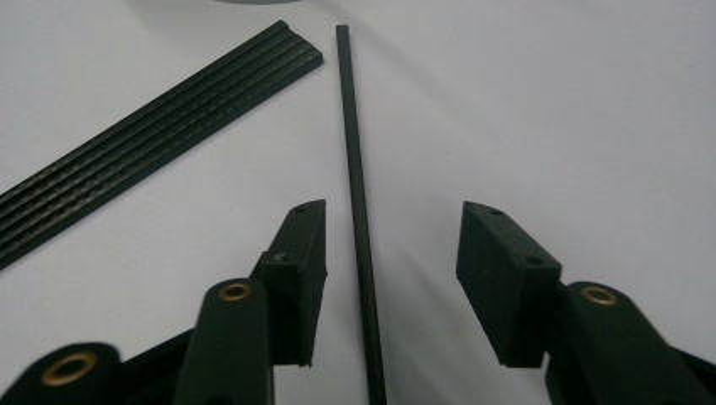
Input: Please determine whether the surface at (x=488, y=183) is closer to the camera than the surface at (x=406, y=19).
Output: Yes.
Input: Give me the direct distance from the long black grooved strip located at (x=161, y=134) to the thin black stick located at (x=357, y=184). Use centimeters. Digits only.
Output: 8
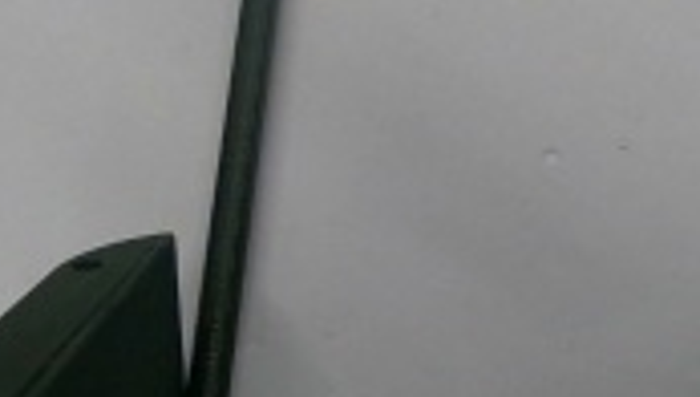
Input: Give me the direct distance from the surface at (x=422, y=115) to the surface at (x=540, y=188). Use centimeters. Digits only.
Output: 2
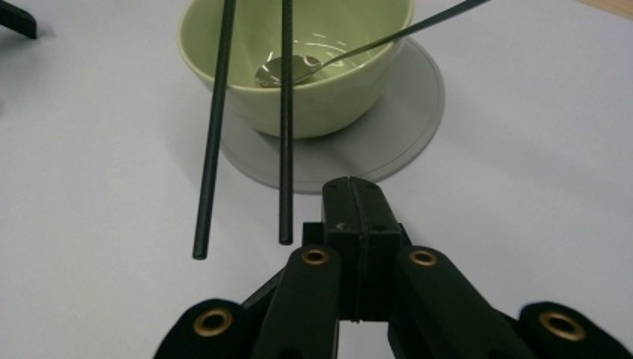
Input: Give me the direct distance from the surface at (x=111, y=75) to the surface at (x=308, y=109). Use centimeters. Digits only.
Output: 21
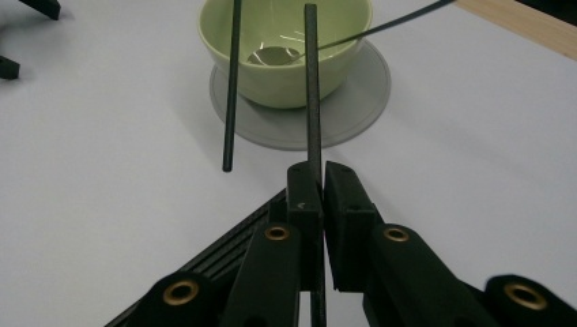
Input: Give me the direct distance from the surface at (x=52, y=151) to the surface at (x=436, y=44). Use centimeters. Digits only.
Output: 36
